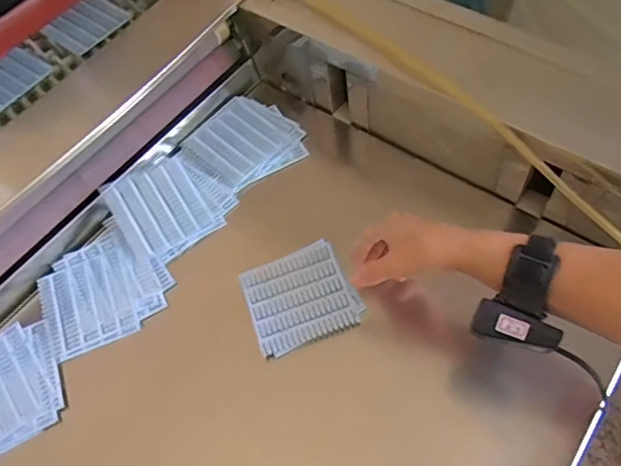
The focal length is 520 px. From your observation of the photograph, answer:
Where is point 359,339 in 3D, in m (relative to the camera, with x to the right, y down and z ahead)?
(0.096, 0.206, 1.004)

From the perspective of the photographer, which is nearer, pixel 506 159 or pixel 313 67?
pixel 506 159

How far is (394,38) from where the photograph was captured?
2.161ft

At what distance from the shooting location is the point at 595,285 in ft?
1.294

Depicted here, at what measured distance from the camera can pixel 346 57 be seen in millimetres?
630

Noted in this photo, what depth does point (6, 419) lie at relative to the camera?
22.00 inches

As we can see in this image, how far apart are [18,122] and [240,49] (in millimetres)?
390

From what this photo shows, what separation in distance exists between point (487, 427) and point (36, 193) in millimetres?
781

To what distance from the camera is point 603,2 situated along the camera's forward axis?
1.010 metres

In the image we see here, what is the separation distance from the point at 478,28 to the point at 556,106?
0.129 m

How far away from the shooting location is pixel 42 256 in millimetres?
644

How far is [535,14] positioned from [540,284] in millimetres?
1017

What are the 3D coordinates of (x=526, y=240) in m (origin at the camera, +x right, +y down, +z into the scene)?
(0.180, 0.006, 0.424)

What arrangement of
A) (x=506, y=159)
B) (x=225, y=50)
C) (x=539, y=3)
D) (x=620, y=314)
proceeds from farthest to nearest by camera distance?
(x=539, y=3), (x=225, y=50), (x=506, y=159), (x=620, y=314)

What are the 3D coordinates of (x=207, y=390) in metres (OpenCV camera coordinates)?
(-0.198, 0.304, 1.007)

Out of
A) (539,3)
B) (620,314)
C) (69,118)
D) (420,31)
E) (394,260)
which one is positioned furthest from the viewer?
(539,3)

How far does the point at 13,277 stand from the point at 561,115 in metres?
0.669

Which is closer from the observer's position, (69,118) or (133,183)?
(133,183)

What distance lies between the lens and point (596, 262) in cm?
39.2

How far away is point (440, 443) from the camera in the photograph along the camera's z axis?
912mm

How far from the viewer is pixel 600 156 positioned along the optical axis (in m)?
0.572

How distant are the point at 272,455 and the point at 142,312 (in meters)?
0.489

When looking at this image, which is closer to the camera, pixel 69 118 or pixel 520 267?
pixel 520 267
